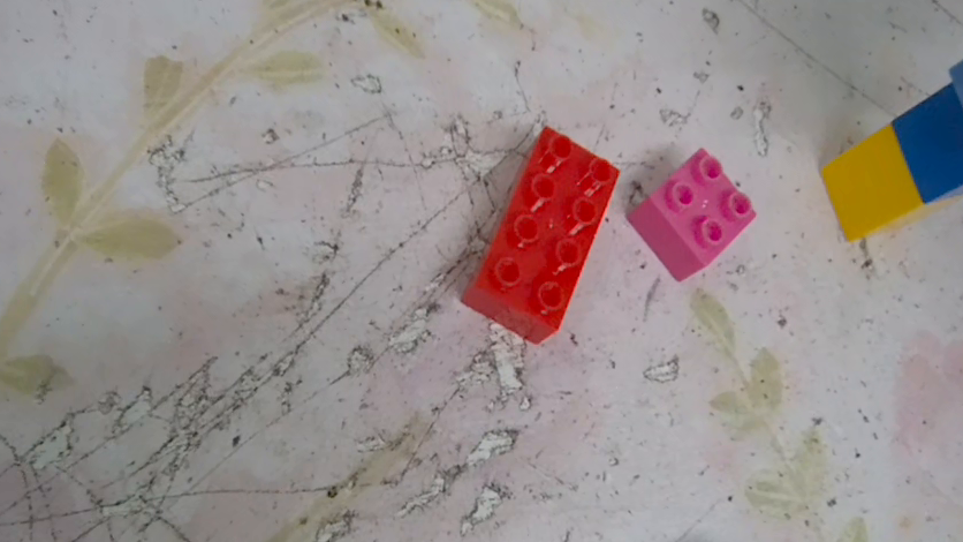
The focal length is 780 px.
What's the grasp width for the pink square brick? Tell me briefly.
=> 3.7 cm or so.
